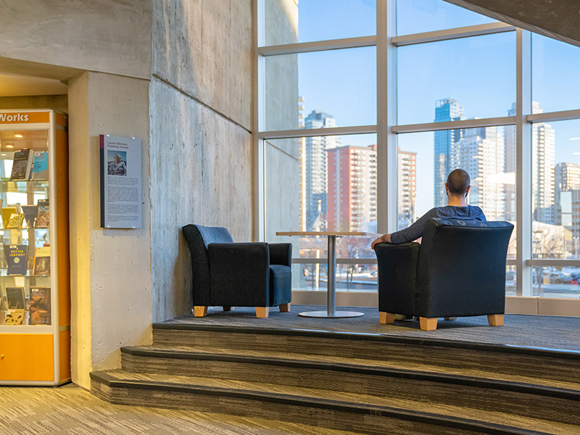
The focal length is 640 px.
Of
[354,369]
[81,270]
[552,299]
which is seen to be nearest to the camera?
[354,369]

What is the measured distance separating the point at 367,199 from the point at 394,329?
2.68 meters

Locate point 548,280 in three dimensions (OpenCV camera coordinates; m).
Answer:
(2.63, 0.65, 6.39)

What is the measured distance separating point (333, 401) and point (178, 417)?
1.09 metres

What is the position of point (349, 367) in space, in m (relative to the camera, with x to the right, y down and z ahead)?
(0.40, 1.00, 4.22)

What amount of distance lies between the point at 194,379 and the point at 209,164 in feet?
7.92

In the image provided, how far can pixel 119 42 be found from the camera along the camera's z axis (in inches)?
202

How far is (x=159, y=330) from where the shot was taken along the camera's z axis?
17.3ft

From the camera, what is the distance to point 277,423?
4101mm

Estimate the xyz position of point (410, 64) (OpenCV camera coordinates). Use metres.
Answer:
(1.35, -1.70, 7.05)

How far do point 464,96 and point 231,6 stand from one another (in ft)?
8.92

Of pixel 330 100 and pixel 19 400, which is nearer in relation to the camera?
pixel 19 400

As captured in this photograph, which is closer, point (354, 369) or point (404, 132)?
point (354, 369)

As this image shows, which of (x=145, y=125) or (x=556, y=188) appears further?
(x=556, y=188)

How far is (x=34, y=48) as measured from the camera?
15.5 ft

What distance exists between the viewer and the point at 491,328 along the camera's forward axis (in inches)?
194

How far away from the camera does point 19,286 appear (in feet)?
17.4

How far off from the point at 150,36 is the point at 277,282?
2404 mm

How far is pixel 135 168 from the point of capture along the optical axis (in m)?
5.19

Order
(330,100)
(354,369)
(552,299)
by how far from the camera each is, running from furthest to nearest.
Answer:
(330,100) → (552,299) → (354,369)

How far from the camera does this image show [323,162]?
7474 millimetres

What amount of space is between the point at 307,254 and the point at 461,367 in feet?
11.8

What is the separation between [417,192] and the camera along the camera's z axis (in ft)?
23.1
